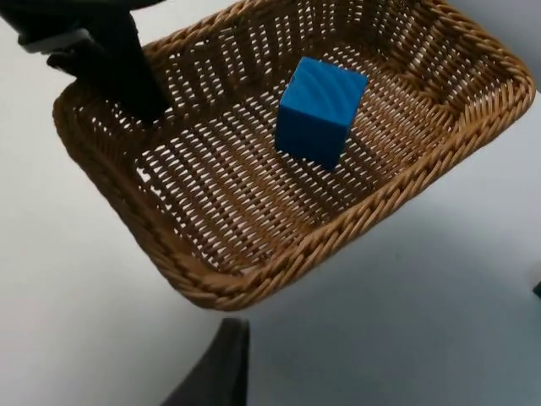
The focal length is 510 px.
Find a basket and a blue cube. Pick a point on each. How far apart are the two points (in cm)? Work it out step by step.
Basket: pixel (233, 217), depth ~ 34.6 cm
Blue cube: pixel (322, 96), depth ~ 33.6 cm
Gap in the image plane ~ 9.8 cm
Depth gap = 34.6 - 33.6 = 1.0 cm
Total distance = sqrt(gap in the image plane**2 + depth gap**2) = sqrt(9.8**2 + 1.0**2) = 9.9 cm
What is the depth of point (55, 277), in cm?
42.0
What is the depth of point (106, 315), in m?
0.403
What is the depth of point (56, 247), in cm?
43.7
